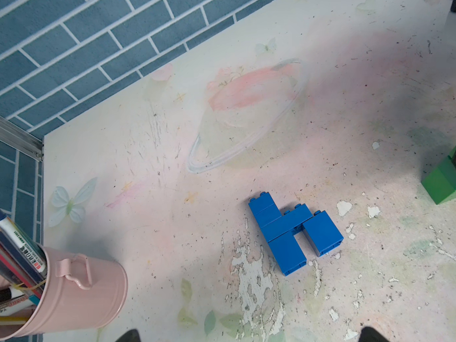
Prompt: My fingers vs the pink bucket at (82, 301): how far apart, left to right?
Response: 0.200m left

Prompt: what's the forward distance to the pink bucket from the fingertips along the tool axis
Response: 0.127m

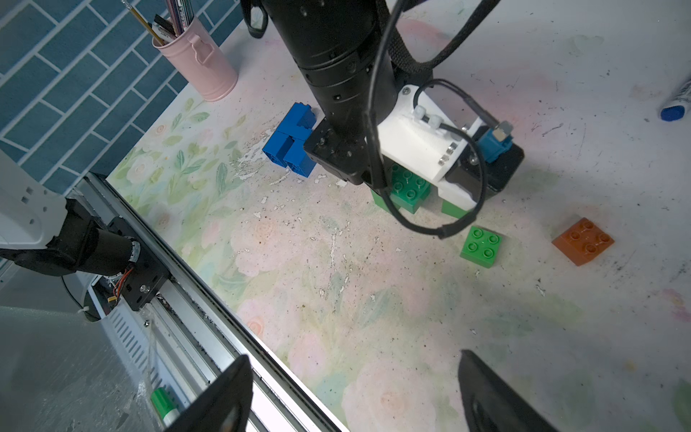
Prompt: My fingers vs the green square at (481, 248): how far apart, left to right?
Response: 0.139m right

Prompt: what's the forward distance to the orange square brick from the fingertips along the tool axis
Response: 0.142m

